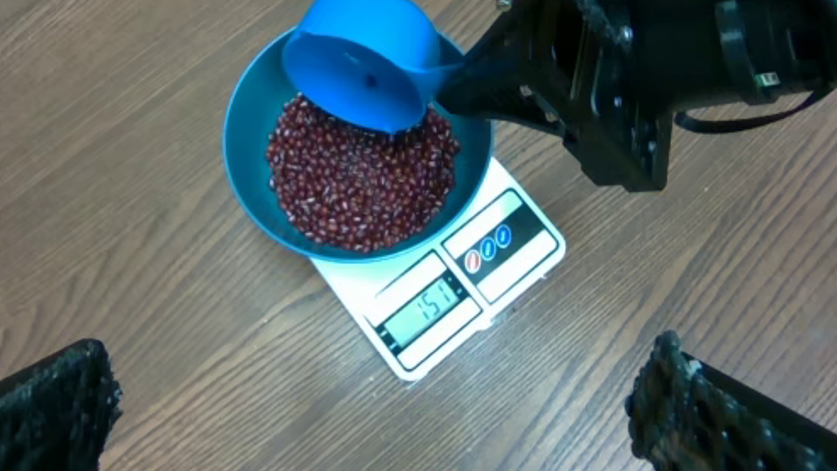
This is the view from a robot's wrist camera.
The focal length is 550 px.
Does aligning the hand with the blue bowl at pixel (x=264, y=90) involve moving right? Write 1 for yes and 0 for no.
0
How far is it, along the gripper's heading, from the fingertips to the scale at pixel (x=425, y=296), in centimetres? Number only.
24.1
How far from the tips of my gripper is the blue scoop at pixel (x=365, y=65), in centimetres? Number only.
21.9
If I'm looking through this camera, how far away is the blue bowl at pixel (x=264, y=90), in centimetres? Number only.
37.4
lateral offset of the scale at pixel (x=425, y=296) from the gripper fingers, in centimetres? Number only. Positive means right.
+2.9
